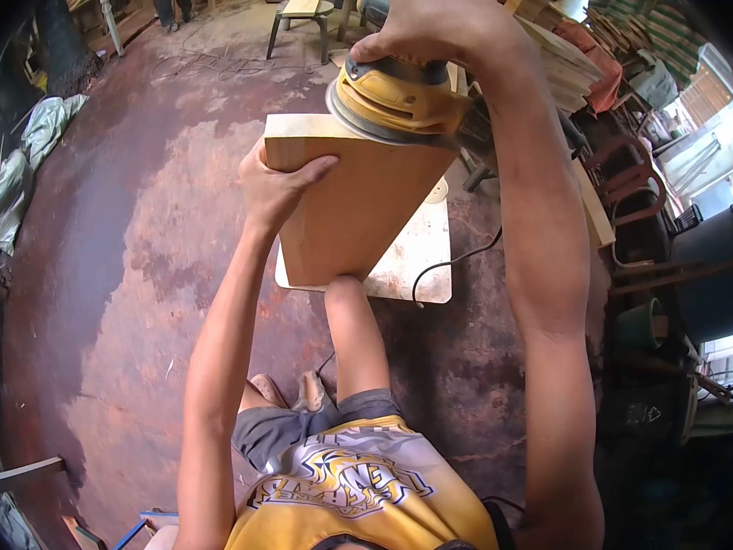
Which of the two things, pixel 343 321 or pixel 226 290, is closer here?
pixel 226 290

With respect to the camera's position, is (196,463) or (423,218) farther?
(423,218)

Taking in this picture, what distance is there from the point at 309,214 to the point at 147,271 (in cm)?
105.7

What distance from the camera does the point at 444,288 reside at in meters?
0.813

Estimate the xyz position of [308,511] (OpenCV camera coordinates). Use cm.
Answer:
(-5.2, 21.3, 18.5)

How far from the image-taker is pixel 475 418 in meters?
1.112

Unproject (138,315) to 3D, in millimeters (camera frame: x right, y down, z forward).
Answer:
(-964, 159, 898)

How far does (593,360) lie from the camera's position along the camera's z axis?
1.276 metres

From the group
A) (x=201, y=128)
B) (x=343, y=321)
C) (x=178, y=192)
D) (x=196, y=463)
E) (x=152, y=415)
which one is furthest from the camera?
(x=201, y=128)

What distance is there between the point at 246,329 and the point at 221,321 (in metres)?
0.032

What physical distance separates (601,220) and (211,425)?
1.529 metres

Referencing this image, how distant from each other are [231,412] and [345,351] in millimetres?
326

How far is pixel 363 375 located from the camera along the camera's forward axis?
0.562 metres

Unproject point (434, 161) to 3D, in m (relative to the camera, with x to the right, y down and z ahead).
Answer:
(0.073, -0.123, 0.282)

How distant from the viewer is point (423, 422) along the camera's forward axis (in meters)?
1.031

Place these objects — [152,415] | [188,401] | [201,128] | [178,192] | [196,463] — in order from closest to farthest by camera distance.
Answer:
[196,463], [188,401], [152,415], [178,192], [201,128]

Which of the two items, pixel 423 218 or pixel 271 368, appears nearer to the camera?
pixel 423 218

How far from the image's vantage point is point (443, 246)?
0.845 m

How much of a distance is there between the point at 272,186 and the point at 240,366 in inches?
8.10

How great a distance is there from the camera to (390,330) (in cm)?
111.4

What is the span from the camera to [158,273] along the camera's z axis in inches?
38.73

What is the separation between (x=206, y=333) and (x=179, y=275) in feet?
3.136

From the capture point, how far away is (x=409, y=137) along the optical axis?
24.6cm
